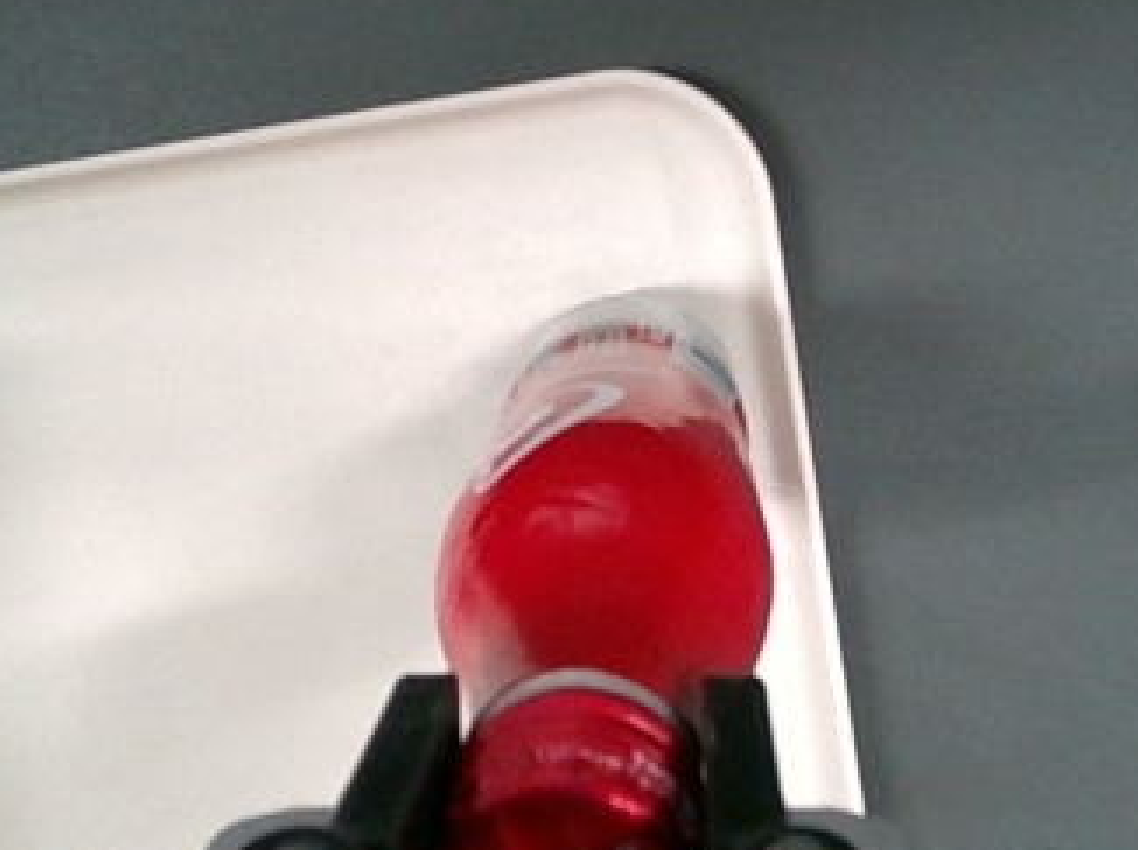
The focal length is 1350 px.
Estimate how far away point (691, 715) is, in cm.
15.1
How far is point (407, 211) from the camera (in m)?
0.31
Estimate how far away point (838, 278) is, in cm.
31.6
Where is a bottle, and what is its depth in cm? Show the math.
Position in the image: (604, 533)
Edges: (449, 664), (754, 664)
Size in the image = 754 - 449 = 305 px
Actual size ≈ 3.9 cm
Distance from the camera = focal length * actual size / size in the image = 1350 * 3.9 / 305 = 17.3 cm
